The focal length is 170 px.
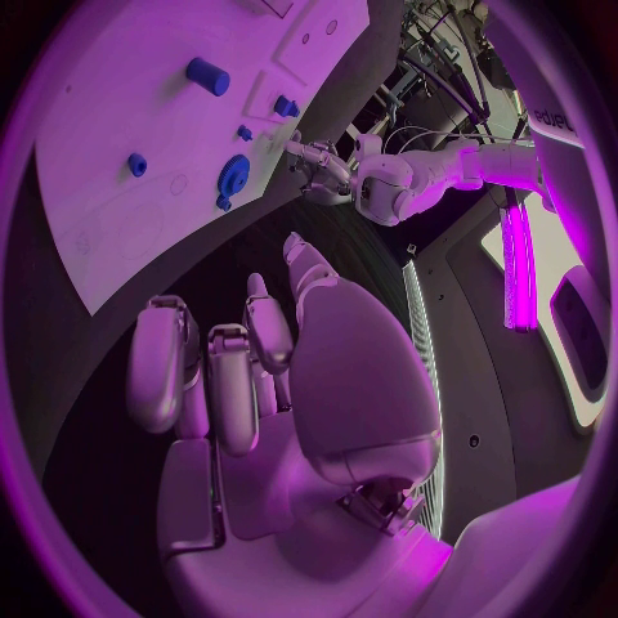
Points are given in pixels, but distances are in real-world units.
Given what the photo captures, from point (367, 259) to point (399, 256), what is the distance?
146.4 cm

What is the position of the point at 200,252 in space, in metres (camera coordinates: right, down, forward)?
(-0.218, -0.092, 0.317)

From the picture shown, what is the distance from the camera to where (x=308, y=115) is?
0.943ft

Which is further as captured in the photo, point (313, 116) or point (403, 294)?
point (403, 294)

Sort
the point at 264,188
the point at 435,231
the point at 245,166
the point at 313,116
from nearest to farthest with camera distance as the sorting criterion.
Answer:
the point at 245,166, the point at 313,116, the point at 264,188, the point at 435,231

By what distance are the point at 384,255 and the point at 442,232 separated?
53.02 inches

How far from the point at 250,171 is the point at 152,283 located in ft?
0.78

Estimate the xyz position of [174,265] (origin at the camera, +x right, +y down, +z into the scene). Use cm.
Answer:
(-23.5, -6.1, 25.8)

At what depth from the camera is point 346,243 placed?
1.53 m

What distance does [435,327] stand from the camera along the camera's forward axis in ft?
5.93

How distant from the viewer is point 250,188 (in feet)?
1.09

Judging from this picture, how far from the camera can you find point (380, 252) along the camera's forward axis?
7.159 feet

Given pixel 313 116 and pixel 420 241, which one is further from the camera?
pixel 420 241

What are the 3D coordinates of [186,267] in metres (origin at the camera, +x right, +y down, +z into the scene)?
(-0.237, -0.065, 0.296)

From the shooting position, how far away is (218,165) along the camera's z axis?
19.5cm

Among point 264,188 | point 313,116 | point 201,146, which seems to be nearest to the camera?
point 201,146

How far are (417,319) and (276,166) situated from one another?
95.73 inches

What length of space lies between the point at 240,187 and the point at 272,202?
30.8 cm

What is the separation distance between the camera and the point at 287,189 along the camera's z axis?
1.916 feet

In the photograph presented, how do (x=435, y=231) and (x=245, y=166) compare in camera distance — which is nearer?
(x=245, y=166)

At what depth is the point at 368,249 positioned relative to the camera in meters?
1.91

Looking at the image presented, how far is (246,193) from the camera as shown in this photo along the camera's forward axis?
32.9 centimetres

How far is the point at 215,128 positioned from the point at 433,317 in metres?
2.53
